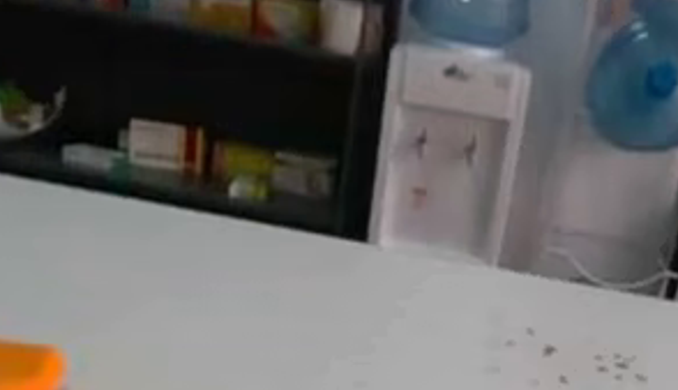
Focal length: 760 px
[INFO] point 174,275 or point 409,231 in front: point 174,275
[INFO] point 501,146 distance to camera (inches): 63.2
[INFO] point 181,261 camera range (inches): 25.2
